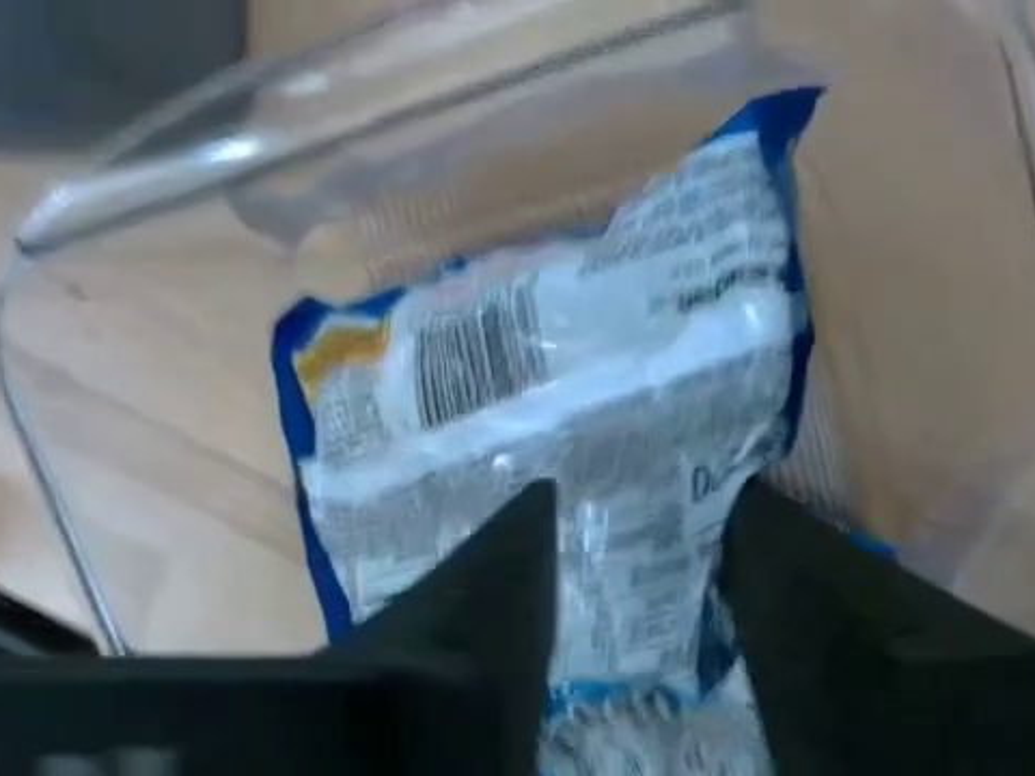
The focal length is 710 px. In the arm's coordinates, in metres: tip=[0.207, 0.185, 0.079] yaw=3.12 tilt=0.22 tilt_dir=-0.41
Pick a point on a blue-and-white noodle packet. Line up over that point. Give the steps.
Blue-and-white noodle packet: pixel (589, 363)
Going straight down, the gripper lands at: (636, 509)
Error right in the picture ≈ -0.009 m
Error up in the picture ≈ 0.021 m
Picture right, in the arm's axes = (cos(yaw), sin(yaw)) = (cos(3.12), sin(3.12)) = (-1.000, 0.022)
Picture up, in the arm's axes = (-sin(yaw), cos(yaw)) = (-0.022, -1.000)
Move = error right · picture right + error up · picture up = -0.009 · (-1.000, 0.022) + 0.021 · (-0.022, -1.000) = (0.009, -0.021) m
Target = tip + move = (0.207, 0.185) + (0.009, -0.021) = (0.216, 0.164) m
Distance to move = √(0.009² + (-0.021)²) = 0.023 m
Already lined up (within 0.02 m)? 0.023 ≥ 0.02, so no
